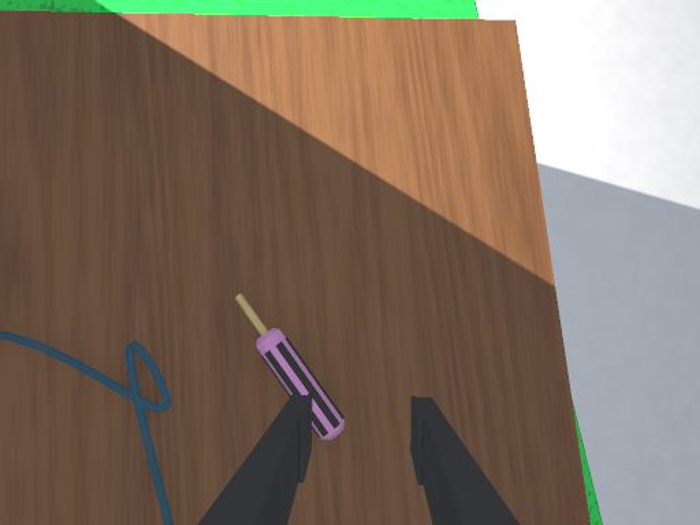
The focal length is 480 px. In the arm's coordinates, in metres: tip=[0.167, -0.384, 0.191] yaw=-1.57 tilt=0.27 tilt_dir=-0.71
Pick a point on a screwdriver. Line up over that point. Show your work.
Screwdriver: at (295, 375)
Where the gripper would land: (314, 376)
Gap right in the picture ≈ -0.012 m
Gap up in the picture ≈ 0.001 m
Picture right, in the arm's axes = (cos(yaw), sin(yaw)) = (cos(-1.57), sin(-1.57)) = (0.001, -1.000)
Picture up, in the arm's axes = (-sin(yaw), cos(yaw)) = (1.000, 0.001)
Move = gap right * picture right + gap up * picture up = -0.012 * (0.001, -1.000) + 0.001 * (1.000, 0.001) = (0.001, 0.012) m
New position = tip + move = (0.167, -0.384) + (0.001, 0.012) = (0.168, -0.372) m
Length of the move = sqrt(0.001^2 + 0.012^2) = 0.012 m
Already lined up (within 0.02 m)? 0.012 < 0.02, so yes
